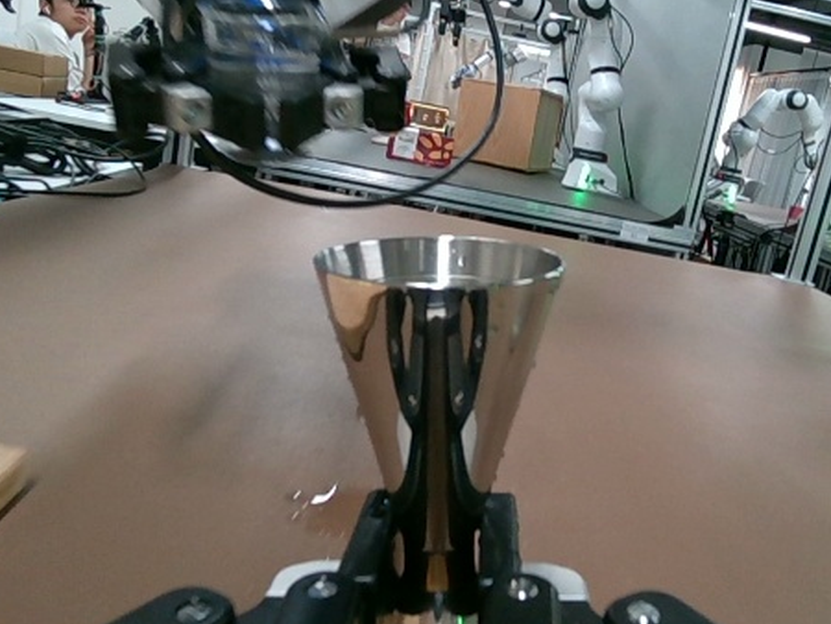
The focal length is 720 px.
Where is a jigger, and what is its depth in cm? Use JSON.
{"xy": [438, 320], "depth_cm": 11.1}
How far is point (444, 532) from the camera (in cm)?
12.6
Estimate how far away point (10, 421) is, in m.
0.347
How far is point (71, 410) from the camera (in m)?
0.371
